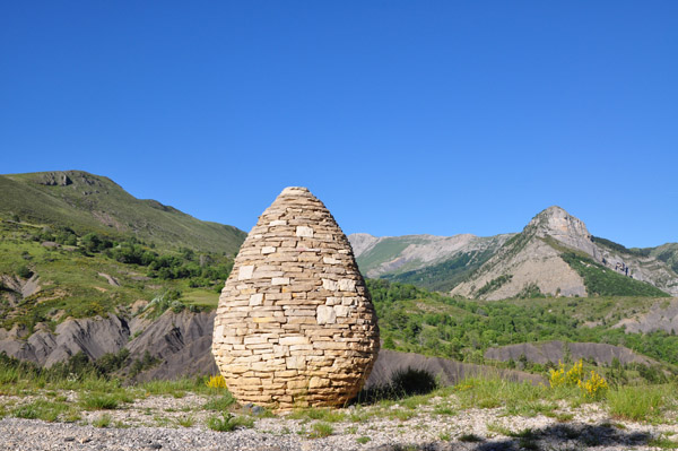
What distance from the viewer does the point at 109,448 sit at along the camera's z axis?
6.30 meters

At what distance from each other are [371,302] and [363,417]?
2.60m

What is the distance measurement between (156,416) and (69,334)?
47.4 meters

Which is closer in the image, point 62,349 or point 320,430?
point 320,430

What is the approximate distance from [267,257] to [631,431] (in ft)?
22.2

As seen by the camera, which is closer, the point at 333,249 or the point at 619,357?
the point at 333,249

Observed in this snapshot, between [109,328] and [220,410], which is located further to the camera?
[109,328]

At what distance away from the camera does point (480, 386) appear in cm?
1105

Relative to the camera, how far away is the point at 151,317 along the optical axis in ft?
179

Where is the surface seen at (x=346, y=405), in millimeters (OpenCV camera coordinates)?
(147, 3592, 10312)

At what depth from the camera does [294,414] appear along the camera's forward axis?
9391 mm

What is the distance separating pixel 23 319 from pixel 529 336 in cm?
6759

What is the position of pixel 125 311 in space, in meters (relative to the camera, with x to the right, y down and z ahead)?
(-24.21, 9.76, 58.62)

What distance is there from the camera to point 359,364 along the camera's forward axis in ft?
32.7

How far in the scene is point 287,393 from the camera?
966 cm

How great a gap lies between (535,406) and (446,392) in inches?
114

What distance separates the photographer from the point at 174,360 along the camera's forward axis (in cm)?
3697

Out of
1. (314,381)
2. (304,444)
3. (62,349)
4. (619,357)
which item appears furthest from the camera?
(619,357)

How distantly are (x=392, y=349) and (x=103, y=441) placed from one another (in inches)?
1210

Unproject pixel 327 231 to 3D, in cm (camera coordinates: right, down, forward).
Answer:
(-25, 12, 1092)

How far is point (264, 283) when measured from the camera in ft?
32.9

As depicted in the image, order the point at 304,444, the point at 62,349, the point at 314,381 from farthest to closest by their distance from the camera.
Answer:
the point at 62,349 → the point at 314,381 → the point at 304,444

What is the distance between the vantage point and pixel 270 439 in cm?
736
